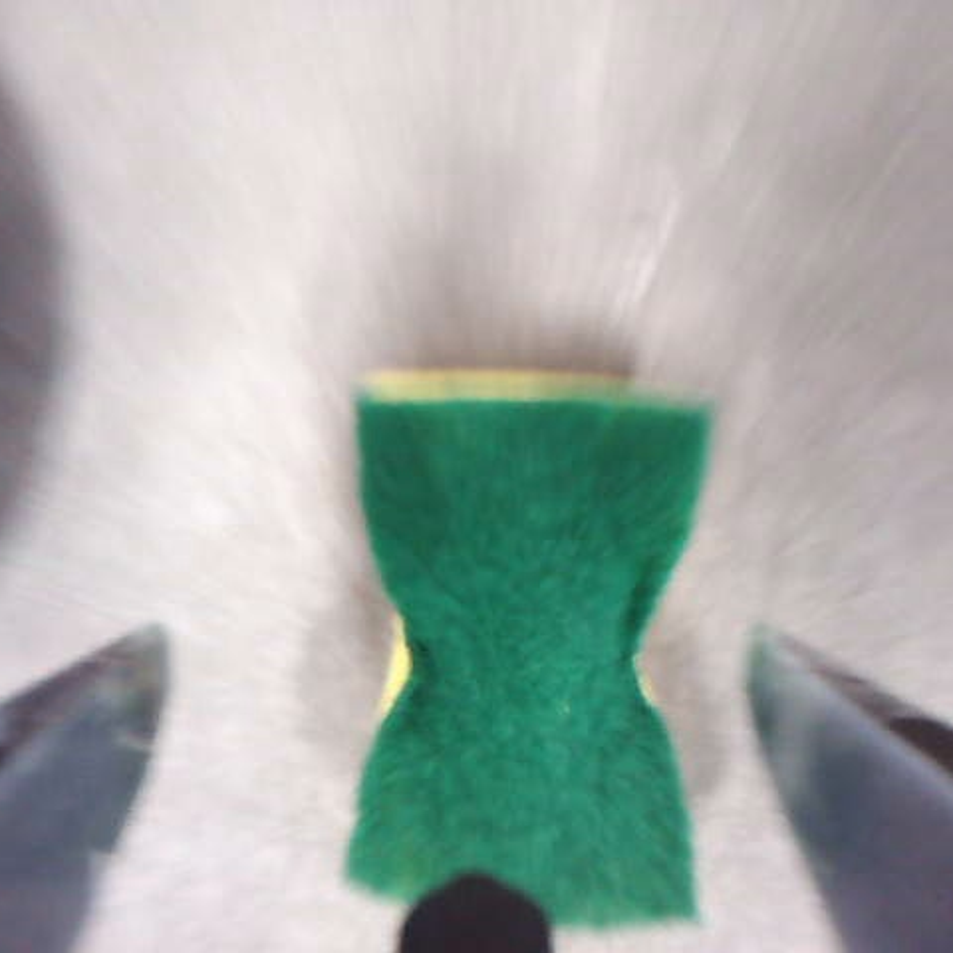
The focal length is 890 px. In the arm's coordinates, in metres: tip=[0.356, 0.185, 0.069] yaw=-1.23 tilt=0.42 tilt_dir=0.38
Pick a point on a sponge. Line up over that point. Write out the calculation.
Sponge: at (531, 497)
Going straight down, the gripper lands at: (461, 623)
Error right in the picture ≈ 0.013 m
Error up in the picture ≈ 0.024 m
Picture right, in the arm's axes = (cos(yaw), sin(yaw)) = (cos(-1.23), sin(-1.23)) = (0.334, -0.942)
Picture up, in the arm's axes = (-sin(yaw), cos(yaw)) = (0.942, 0.334)
Move = error right × picture right + error up × picture up = 0.013 × (0.334, -0.942) + 0.024 × (0.942, 0.334) = (0.027, -0.004) m
Goal = tip + move = (0.356, 0.185) + (0.027, -0.004) = (0.383, 0.181) m
Length of the move = √(0.027² + (-0.004)²) = 0.027 m
Lined up to begin with (within 0.02 m)? 0.027 ≥ 0.02, so no
